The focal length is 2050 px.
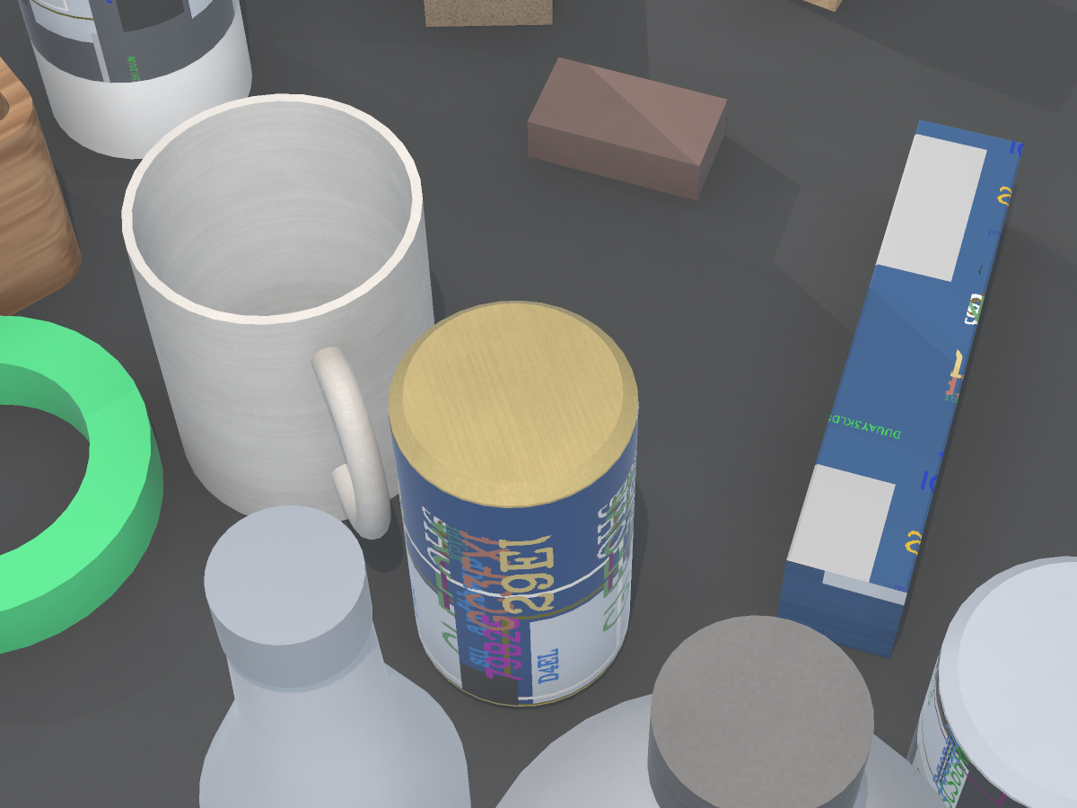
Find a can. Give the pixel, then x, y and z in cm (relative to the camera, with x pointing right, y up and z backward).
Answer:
(517, 497), at (-0.5, -2.4, -52.2)

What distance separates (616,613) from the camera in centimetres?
60.1

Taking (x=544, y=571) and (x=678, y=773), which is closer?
(x=678, y=773)

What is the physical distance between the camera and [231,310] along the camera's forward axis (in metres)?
0.686

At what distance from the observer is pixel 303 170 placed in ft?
2.109

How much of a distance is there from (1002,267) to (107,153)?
1.062 feet

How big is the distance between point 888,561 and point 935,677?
9.0 centimetres

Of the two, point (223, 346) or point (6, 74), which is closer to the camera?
point (223, 346)

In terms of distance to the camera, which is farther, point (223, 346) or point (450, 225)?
point (450, 225)

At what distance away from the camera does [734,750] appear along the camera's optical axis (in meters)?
0.273

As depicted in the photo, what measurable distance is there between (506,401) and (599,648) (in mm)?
104

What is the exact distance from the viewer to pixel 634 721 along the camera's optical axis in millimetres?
324

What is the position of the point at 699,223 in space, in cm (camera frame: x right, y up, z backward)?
(5.7, 6.4, -72.7)

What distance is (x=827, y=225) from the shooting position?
0.725 metres

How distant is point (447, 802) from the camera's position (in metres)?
0.447

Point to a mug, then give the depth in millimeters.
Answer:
(277, 248), 673 millimeters

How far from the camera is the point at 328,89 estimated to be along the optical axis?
2.515ft

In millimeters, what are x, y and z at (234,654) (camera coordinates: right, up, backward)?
(-57, -47, -384)

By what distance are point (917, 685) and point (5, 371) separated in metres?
0.309
